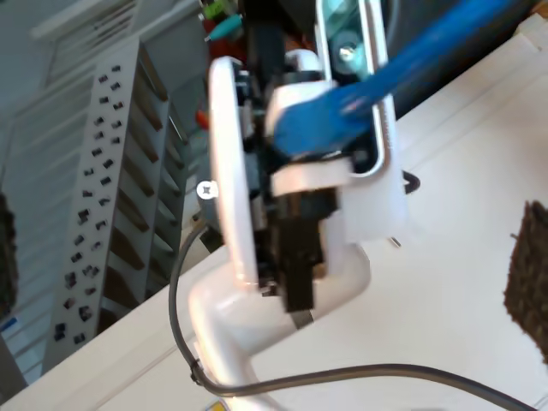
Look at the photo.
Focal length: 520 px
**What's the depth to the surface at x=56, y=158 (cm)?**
From the viewpoint of this photo, the surface at x=56, y=158 is 336.4 cm away.

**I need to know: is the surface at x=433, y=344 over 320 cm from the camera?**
no

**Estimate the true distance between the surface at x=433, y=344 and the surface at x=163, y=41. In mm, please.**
The direct distance between the surface at x=433, y=344 and the surface at x=163, y=41 works out to 2882 mm.

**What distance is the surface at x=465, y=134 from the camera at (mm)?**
The estimated depth of the surface at x=465, y=134 from the camera is 1683 mm.

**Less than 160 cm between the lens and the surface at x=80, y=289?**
no

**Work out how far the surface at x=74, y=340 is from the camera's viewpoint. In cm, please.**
The range from the camera to the surface at x=74, y=340 is 276.4 cm.

